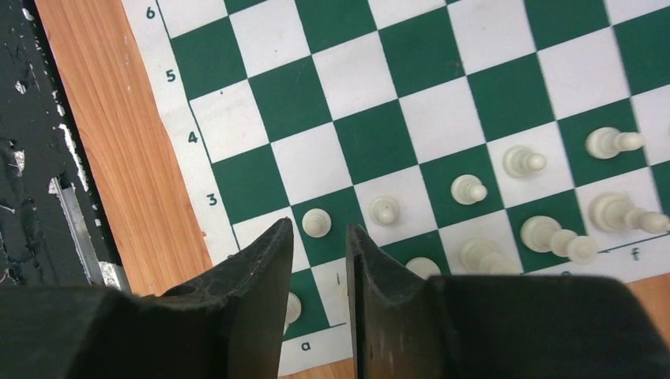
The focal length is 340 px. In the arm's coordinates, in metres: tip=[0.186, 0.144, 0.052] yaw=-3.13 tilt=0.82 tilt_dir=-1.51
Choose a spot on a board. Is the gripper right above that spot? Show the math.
Board: pixel (336, 103)
Spot straight below the gripper: (325, 216)
Error right in the image ≈ 0.006 m
Error up in the image ≈ 0.062 m
Image right, in the arm's axes = (cos(yaw), sin(yaw)) = (cos(-3.13), sin(-3.13)) = (-1.000, -0.012)
Image up, in the arm's axes = (-sin(yaw), cos(yaw)) = (0.012, -1.000)
Move = error right * image right + error up * image up = 0.006 * (-1.000, -0.012) + 0.062 * (0.012, -1.000) = (-0.005, -0.062) m
Target = tip + move = (0.186, 0.144) + (-0.005, -0.062) = (0.181, 0.082) m
Length of the move = sqrt((-0.005)^2 + (-0.062)^2) = 0.062 m
Lined up (within 0.02 m)? 0.062 >= 0.02, so no
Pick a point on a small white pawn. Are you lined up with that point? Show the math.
Small white pawn: pixel (607, 141)
Spot straight below the gripper: (325, 216)
Error right in the image ≈ 0.143 m
Error up in the image ≈ 0.038 m
Image right, in the arm's axes = (cos(yaw), sin(yaw)) = (cos(-3.13), sin(-3.13)) = (-1.000, -0.012)
Image up, in the arm's axes = (-sin(yaw), cos(yaw)) = (0.012, -1.000)
Move = error right * image right + error up * image up = 0.143 * (-1.000, -0.012) + 0.038 * (0.012, -1.000) = (-0.143, -0.040) m
Target = tip + move = (0.186, 0.144) + (-0.143, -0.040) = (0.043, 0.104) m
Length of the move = sqrt((-0.143)^2 + (-0.040)^2) = 0.148 m
Lined up (within 0.02 m)? 0.148 >= 0.02, so no
